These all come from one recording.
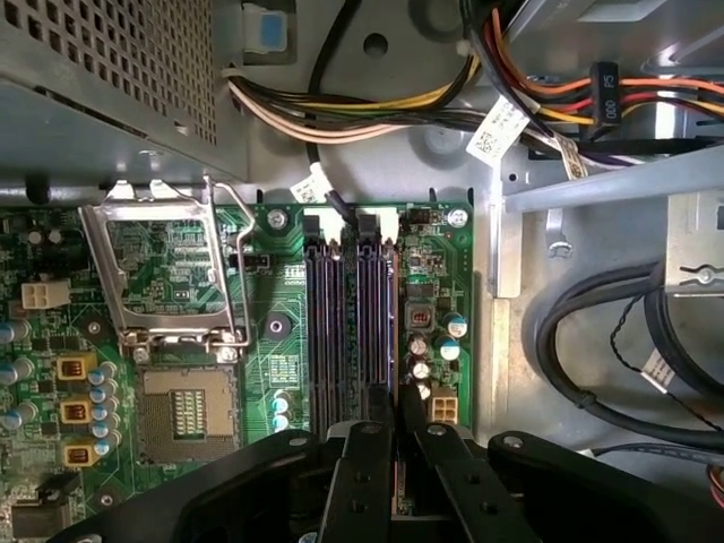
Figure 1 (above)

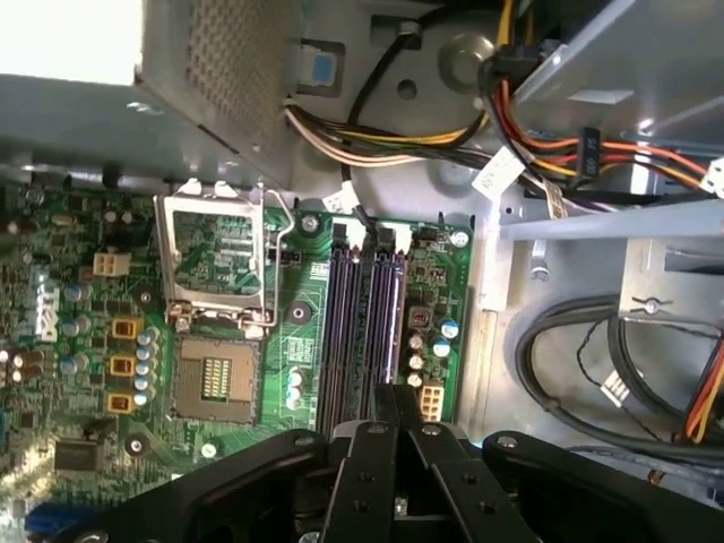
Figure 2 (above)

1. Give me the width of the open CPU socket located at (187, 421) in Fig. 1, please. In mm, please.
40 mm
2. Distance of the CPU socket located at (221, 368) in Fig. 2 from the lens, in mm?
219 mm
